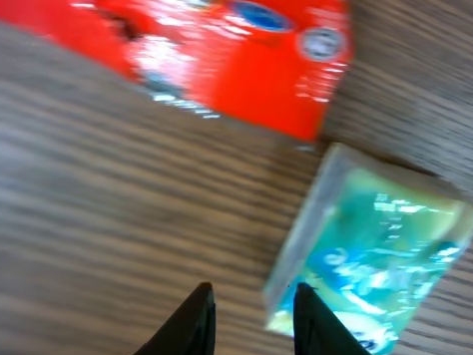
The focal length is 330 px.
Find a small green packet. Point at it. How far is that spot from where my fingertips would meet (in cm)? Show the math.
Where the fingertips would meet: pixel (253, 297), depth: about 9.5 cm
Small green packet: pixel (376, 260), depth: about 10.5 cm
Ahead = object depth - fingertip depth = 10.5 - 9.5 = 1.0 cm
Right of the fingertips: about 4.0 cm
Down from the fingertips: about -0.8 cm
Total distance = sqrt(ahead^2 + right^2 + down^2) = sqrt(1.0^2 + 4.0^2 + (-0.8)^2) = 4.2 cm
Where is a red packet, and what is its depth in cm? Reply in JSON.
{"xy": [218, 60], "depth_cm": 8.2}
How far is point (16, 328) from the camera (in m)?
0.149
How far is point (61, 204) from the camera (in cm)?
12.5
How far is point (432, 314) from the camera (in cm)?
15.4
